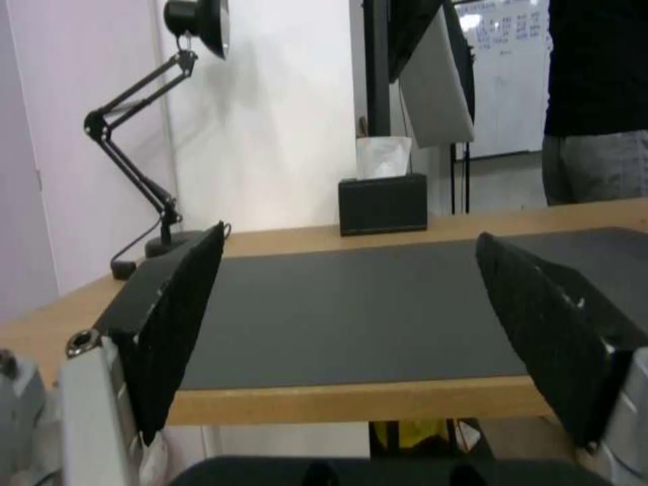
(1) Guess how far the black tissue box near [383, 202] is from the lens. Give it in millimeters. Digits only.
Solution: 736
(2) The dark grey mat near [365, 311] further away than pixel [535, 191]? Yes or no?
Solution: No
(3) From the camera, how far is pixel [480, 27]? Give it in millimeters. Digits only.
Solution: 2465
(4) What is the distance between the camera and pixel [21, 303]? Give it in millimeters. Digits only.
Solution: 890
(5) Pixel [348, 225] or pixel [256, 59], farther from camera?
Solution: pixel [256, 59]
